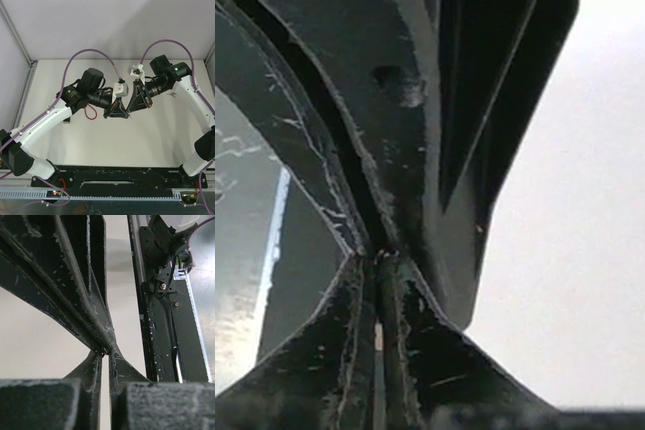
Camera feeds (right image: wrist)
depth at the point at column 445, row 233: 0.147 m
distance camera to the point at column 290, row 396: 0.082 m
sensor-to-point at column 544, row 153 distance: 0.471 m
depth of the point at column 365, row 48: 0.101 m
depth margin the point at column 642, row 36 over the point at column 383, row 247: 0.316 m
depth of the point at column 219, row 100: 0.609 m
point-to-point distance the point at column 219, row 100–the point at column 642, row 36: 0.333 m
